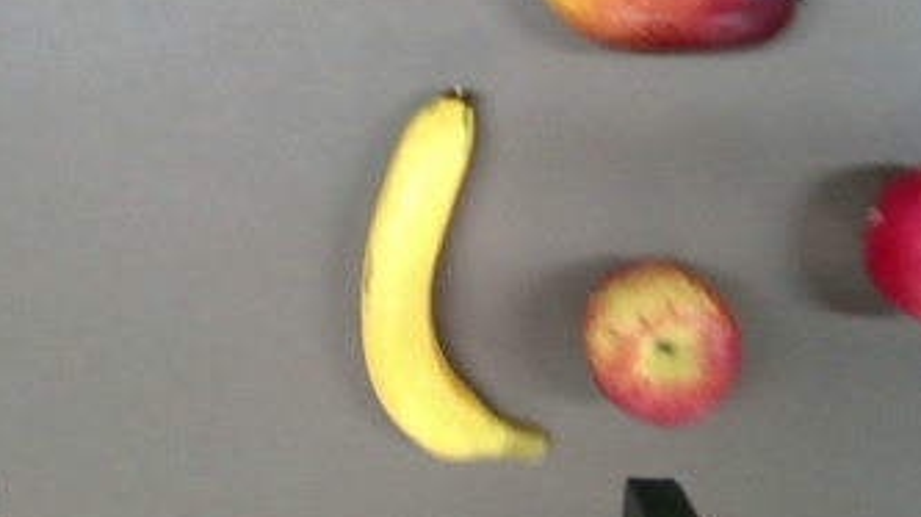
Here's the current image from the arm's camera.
Prompt: Would a ruler show the apple as wider than 29 millimeters? (Y/N)
Response: Y.

Prompt: how far the banana at x=421, y=286 from the apple at x=662, y=338
Roughly is fine.
Response: 118 millimeters.

Prompt: From where this photo was taken, how far away is the apple? Roughly is fine.
Response: 489 millimeters.

